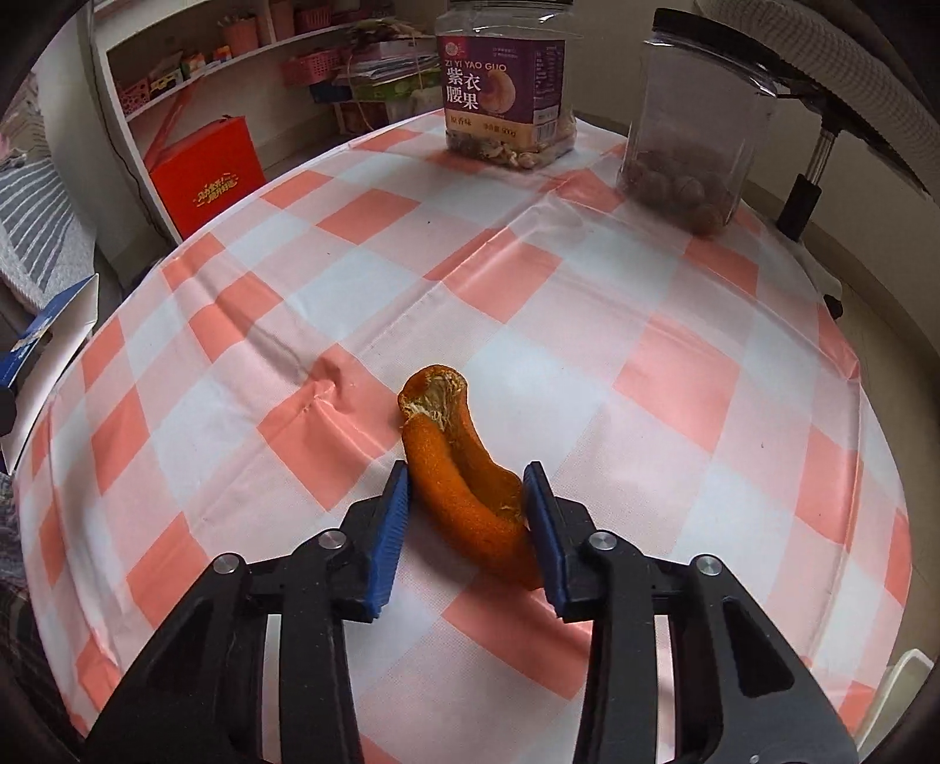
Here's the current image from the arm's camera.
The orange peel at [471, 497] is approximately 3 centimetres in width.
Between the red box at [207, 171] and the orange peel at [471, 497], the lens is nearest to the orange peel.
